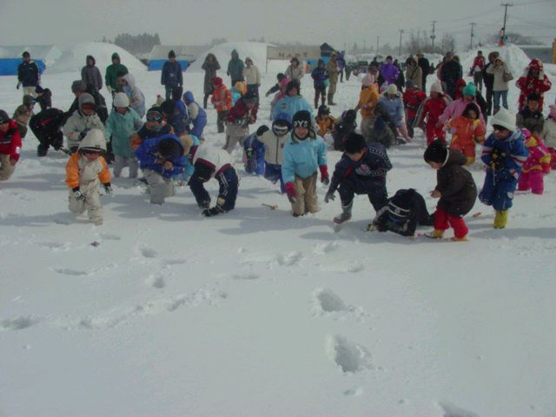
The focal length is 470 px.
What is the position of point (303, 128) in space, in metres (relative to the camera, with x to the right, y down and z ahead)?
(0.30, -0.93, 5.50)

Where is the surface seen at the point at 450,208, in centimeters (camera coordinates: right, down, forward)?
(173, 0, 475)

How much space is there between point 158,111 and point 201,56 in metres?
35.5

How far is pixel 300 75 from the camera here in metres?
14.0

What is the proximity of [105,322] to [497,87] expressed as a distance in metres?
11.2

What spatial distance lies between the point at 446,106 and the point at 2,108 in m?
11.5

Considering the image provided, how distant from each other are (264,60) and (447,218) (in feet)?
133

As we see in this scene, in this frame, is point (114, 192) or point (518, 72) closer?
point (114, 192)

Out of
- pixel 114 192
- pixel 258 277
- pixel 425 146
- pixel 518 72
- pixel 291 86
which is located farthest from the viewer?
pixel 518 72

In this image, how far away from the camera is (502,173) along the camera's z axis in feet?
16.3

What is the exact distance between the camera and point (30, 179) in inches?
279

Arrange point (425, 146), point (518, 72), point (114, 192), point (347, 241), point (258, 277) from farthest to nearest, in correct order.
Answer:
point (518, 72) → point (425, 146) → point (114, 192) → point (347, 241) → point (258, 277)

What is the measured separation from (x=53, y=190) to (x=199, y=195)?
2.32 metres

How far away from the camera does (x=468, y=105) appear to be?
739 cm

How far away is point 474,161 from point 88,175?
6.09m

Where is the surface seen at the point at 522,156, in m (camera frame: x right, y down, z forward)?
(2.53, -0.54, 4.91)

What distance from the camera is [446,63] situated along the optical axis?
12195mm

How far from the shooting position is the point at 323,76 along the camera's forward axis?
13531 millimetres

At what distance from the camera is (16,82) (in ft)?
65.8

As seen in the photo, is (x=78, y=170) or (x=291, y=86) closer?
(x=78, y=170)

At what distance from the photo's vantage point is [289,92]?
776 centimetres

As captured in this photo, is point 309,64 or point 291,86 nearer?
point 291,86

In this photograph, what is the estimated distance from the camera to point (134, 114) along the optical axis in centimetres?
711
